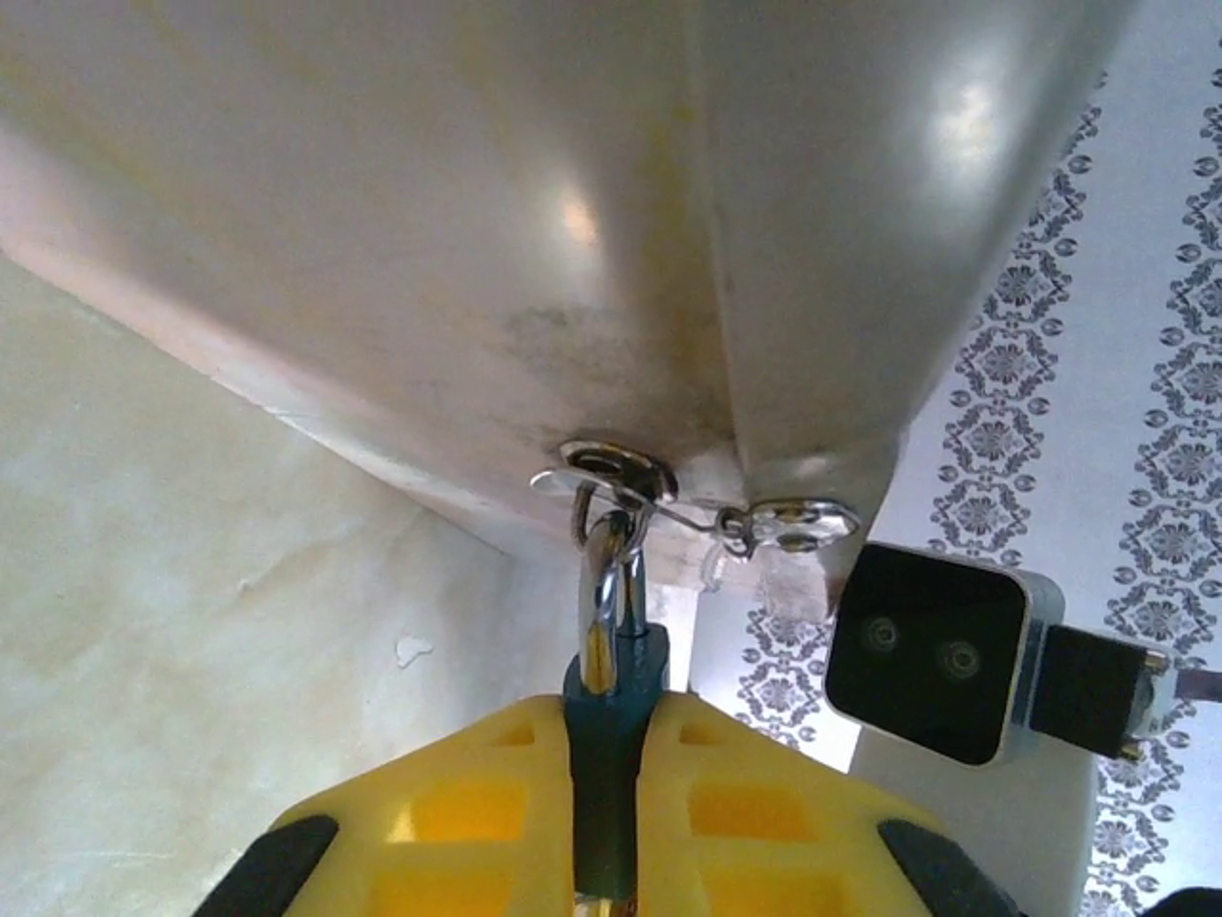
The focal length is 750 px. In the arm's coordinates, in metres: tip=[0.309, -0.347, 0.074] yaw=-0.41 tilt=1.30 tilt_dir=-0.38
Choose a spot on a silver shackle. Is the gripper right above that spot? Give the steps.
Silver shackle: at (608, 583)
Where the gripper would land: (223, 656)
Gap right in the image ≈ 0.003 m
Gap up in the image ≈ 0.021 m
Image right, in the arm's axes = (cos(yaw), sin(yaw)) = (cos(-0.41), sin(-0.41)) = (0.917, -0.399)
Image up, in the arm's axes = (-sin(yaw), cos(yaw)) = (0.399, 0.917)
Move = gap right × image right + gap up × image up = 0.003 × (0.917, -0.399) + 0.021 × (0.399, 0.917) = (0.011, 0.018) m
New position = tip + move = (0.309, -0.347) + (0.011, 0.018) = (0.320, -0.329) m
Length of the move = √(0.011² + 0.018²) = 0.021 m
Lined up (within 0.02 m)? 0.021 ≥ 0.02, so no
